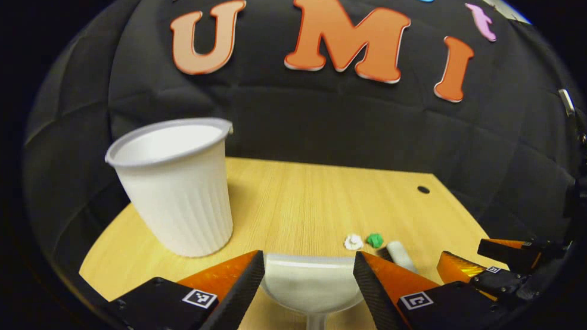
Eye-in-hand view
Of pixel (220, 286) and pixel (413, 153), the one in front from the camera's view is pixel (220, 286).
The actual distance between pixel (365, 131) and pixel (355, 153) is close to 9.2 centimeters.
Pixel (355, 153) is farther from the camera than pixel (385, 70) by 15.6 centimeters.
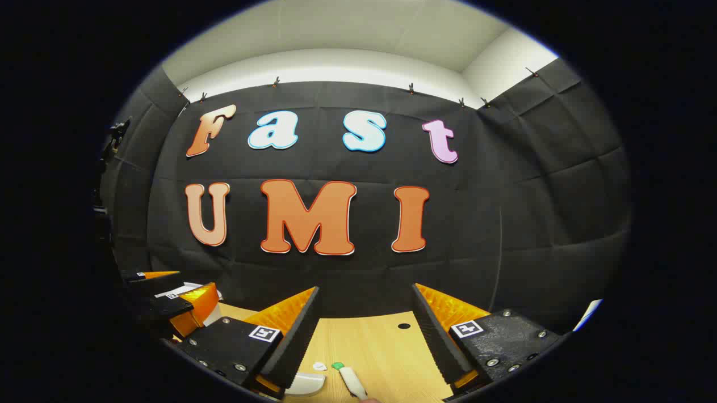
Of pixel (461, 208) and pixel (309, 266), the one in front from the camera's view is pixel (309, 266).
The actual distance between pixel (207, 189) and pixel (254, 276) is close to 46.2 centimeters.
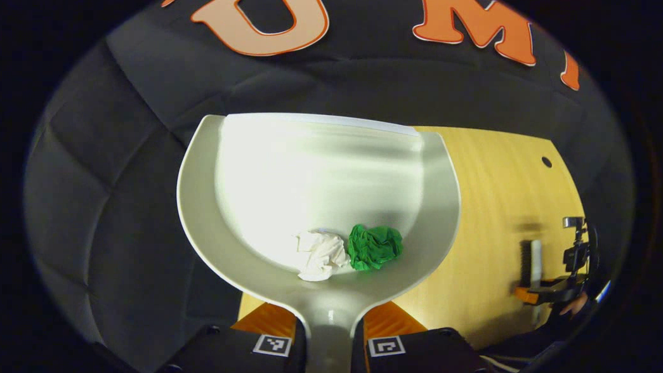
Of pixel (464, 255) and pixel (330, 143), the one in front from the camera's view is pixel (330, 143).
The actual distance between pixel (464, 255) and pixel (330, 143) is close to 41.6 centimeters.
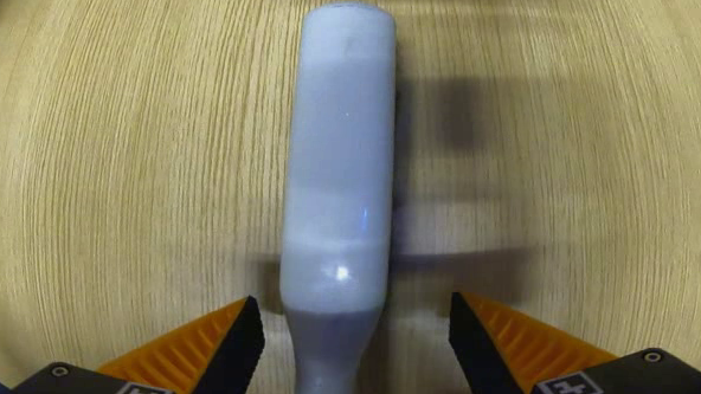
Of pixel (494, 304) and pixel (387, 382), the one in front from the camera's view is pixel (494, 304).
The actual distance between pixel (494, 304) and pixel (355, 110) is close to 9.6 centimeters.
